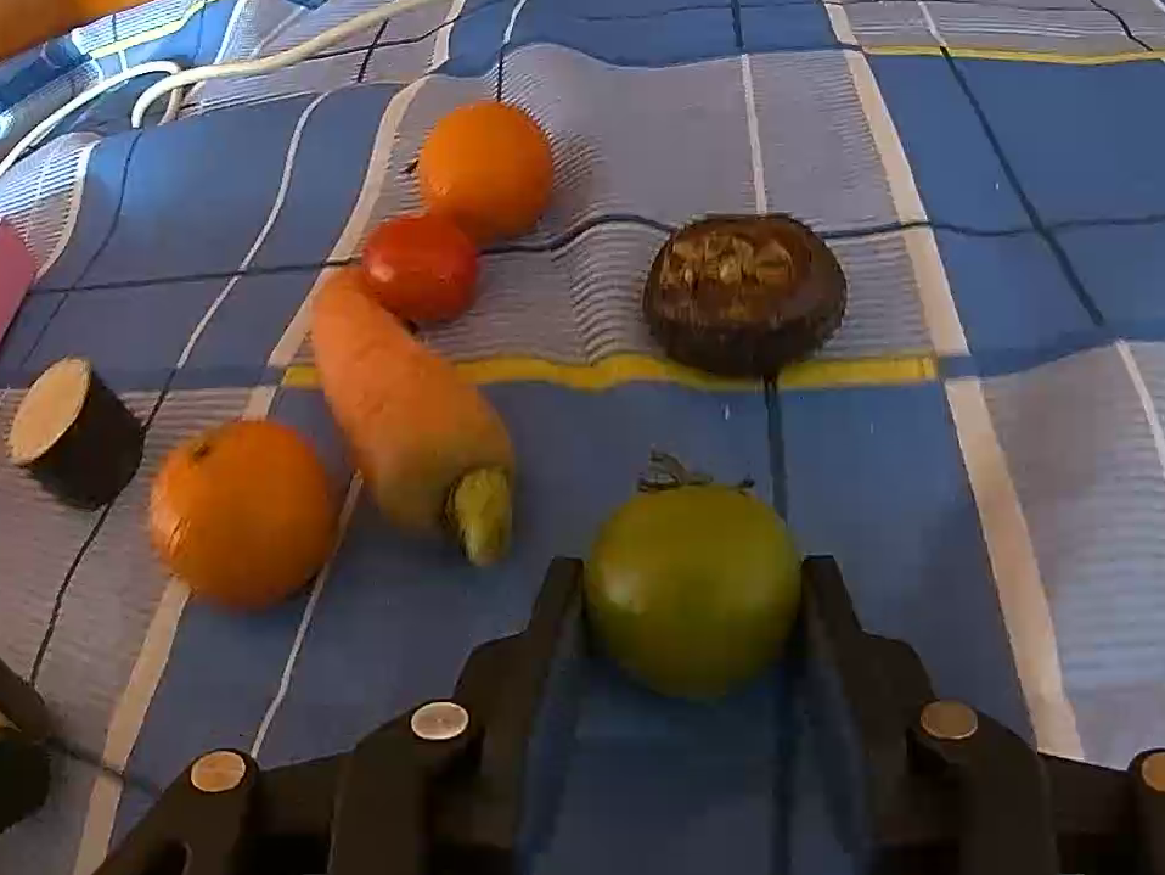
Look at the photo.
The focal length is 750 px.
> What would you say the width of the green tomato is? Measure in cm.
about 3.3cm
